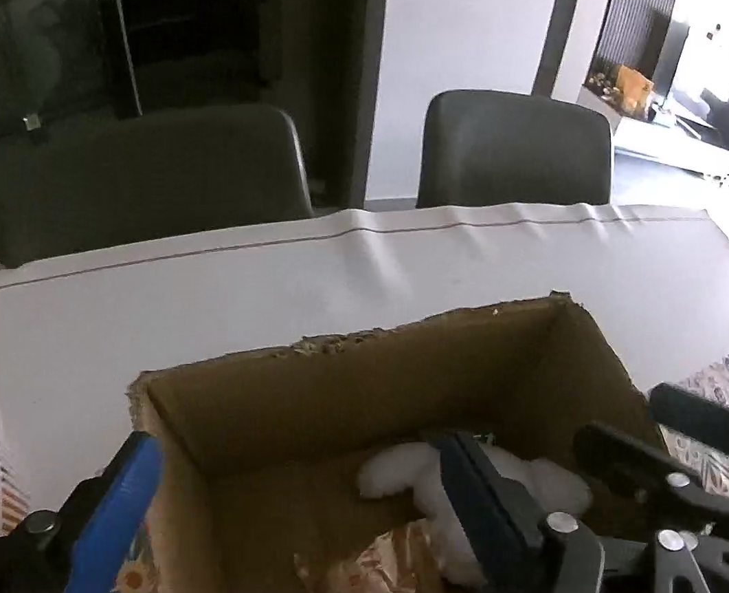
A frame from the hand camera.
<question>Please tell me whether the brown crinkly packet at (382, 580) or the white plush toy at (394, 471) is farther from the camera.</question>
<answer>The white plush toy</answer>
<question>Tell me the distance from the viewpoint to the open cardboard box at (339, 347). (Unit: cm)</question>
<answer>Approx. 18.2 centimetres</answer>
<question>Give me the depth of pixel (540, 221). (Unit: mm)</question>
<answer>Approx. 518 millimetres</answer>
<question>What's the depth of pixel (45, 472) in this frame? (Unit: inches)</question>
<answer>Approx. 9.6 inches</answer>
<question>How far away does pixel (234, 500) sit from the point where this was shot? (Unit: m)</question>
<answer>Approx. 0.254 metres</answer>
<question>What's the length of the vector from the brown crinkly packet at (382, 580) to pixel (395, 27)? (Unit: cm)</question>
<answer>Approx. 127.3 centimetres</answer>
